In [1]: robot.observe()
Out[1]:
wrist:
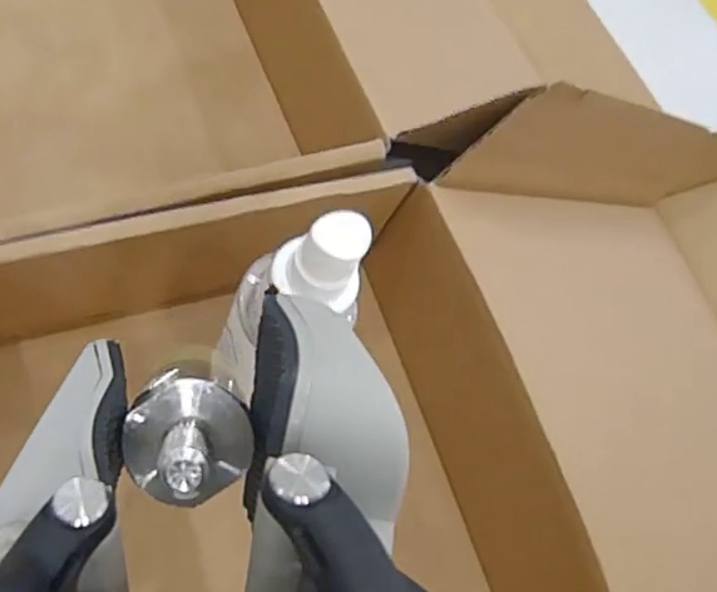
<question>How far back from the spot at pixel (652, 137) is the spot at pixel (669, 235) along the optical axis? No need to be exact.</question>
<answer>0.07 metres</answer>
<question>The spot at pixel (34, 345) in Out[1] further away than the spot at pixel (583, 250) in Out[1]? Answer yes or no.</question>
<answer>No</answer>
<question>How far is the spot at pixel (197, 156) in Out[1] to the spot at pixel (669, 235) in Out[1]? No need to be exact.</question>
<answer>0.28 metres</answer>
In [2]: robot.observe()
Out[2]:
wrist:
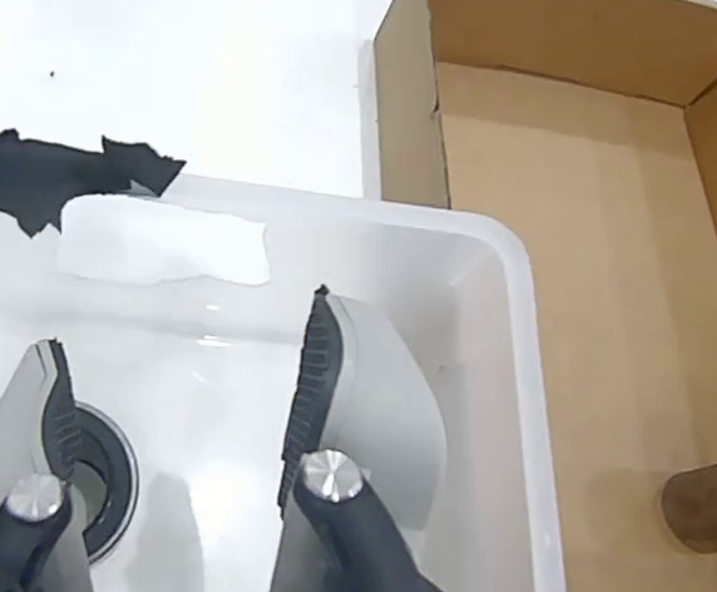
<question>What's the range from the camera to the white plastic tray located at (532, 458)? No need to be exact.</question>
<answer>0.18 metres</answer>
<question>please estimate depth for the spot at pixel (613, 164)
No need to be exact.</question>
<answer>0.39 metres</answer>
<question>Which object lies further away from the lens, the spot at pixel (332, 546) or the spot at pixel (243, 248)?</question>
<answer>The spot at pixel (243, 248)</answer>
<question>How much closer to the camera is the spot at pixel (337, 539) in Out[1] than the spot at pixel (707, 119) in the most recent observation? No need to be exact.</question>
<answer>0.33 metres</answer>
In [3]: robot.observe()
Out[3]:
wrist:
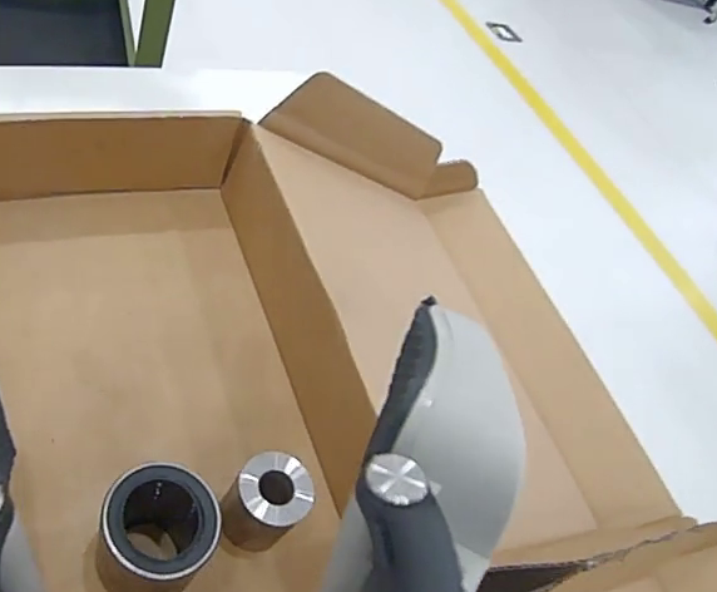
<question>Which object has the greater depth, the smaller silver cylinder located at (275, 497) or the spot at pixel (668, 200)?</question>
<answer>The spot at pixel (668, 200)</answer>
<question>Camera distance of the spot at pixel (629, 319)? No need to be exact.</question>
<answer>1.65 metres</answer>
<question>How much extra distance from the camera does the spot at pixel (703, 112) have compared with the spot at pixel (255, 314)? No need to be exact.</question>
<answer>2.35 metres</answer>
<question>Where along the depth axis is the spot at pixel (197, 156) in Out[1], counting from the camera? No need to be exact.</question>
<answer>0.32 metres</answer>
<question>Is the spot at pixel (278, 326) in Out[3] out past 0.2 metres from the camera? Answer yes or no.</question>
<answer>Yes</answer>
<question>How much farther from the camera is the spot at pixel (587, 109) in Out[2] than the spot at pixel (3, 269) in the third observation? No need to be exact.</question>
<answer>0.05 metres</answer>
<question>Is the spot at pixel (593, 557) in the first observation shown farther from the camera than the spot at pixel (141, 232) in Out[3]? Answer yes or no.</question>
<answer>No</answer>
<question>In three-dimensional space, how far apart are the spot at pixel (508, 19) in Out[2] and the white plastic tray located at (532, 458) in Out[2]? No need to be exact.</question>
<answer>0.27 metres</answer>
